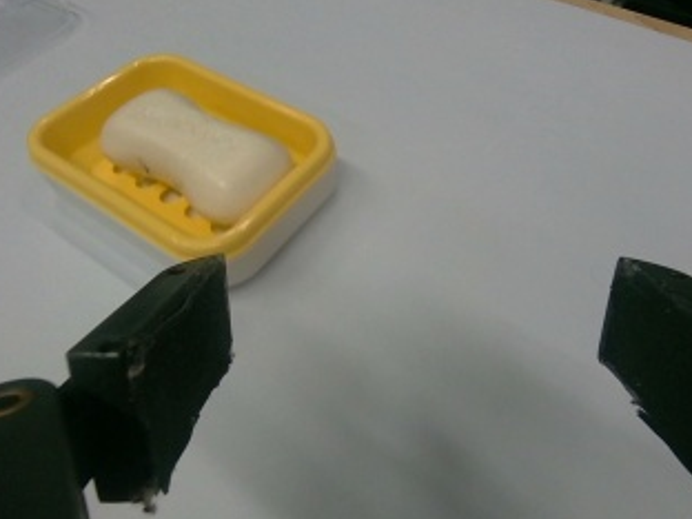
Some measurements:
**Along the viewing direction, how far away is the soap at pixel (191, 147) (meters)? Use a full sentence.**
The camera depth at the soap at pixel (191, 147) is 0.214 m.

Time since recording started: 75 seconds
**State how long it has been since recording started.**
It has been 75 seconds since recording started.

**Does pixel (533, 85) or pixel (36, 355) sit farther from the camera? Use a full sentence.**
Of pixel (533, 85) and pixel (36, 355), the more remote from the camera is pixel (533, 85).

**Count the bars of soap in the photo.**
One bar

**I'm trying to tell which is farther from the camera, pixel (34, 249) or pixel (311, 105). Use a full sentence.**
In terms of distance to the camera, between pixel (34, 249) and pixel (311, 105) the larger belongs to pixel (311, 105).

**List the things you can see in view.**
A white bar of soap in a yellow and white dish sits on a pale tabletop, with two dark gripper fingers nearby.

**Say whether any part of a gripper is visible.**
Yes, it is

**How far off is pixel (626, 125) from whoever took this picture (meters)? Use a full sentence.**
The distance from the camera to pixel (626, 125) is 0.282 m.

